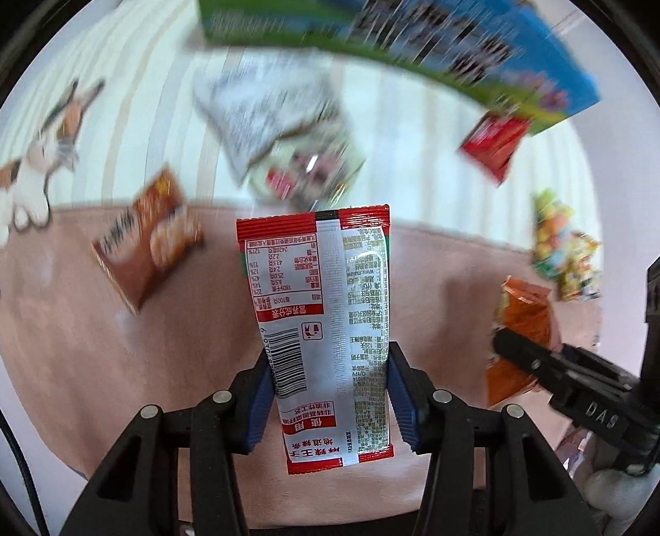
Query: Looking at this photo, what's the depth of the point at (329, 315)?
Result: around 3.7 inches
Query: Determine whether the point at (461, 239) is positioned at a distance of less than 4 inches from the camera.
Result: no
Query: how far between the point at (466, 175) and the point at (389, 137)
Result: around 3.0 inches
Query: Say the depth of the point at (476, 125).
Result: around 7.0 inches
Query: If I drew a straight line from the point at (411, 170) to the point at (461, 239), how long would it be?
Result: around 2.9 inches
Query: Does the point at (169, 289) sit beyond the 3 inches mark from the camera?
Result: yes
Query: How far is the point at (389, 137) from me, looking through this camera?
Result: around 6.8 inches
